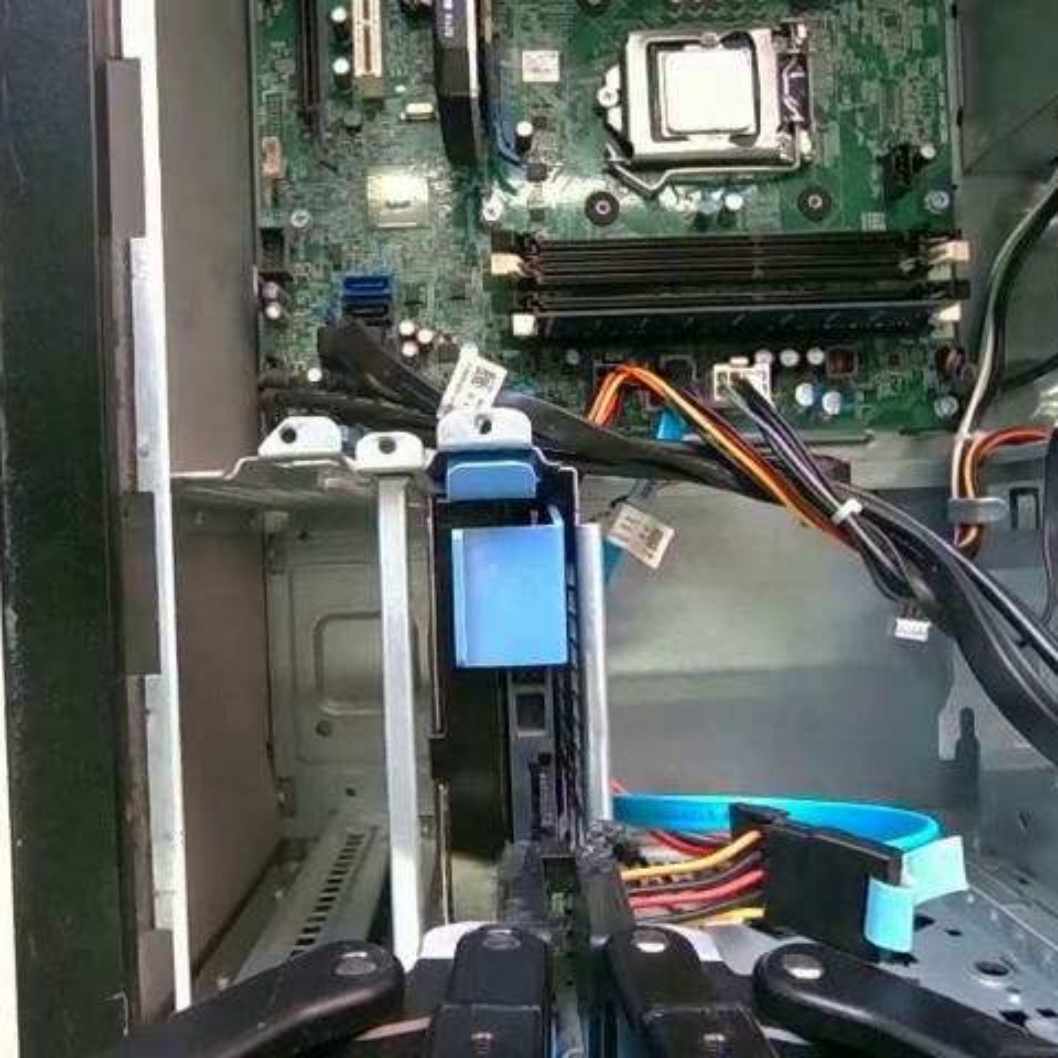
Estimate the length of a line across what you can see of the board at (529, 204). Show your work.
Physical size ≈ 24.3 cm
Endpoints: (258, 204), (953, 204)
Apparent size = 953 - 258 = 695 px
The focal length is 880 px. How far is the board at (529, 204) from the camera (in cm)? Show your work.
Distance from the camera = focal length × physical size / apparent size = 880 × 24.3 / 695 = 30.8 cm
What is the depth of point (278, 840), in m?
0.30
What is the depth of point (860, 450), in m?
0.31
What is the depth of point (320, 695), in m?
0.32
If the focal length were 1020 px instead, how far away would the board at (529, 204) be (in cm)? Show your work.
Distance from the camera = focal length × physical size / apparent size = 1020 × 24.3 / 695 = 35.7 cm
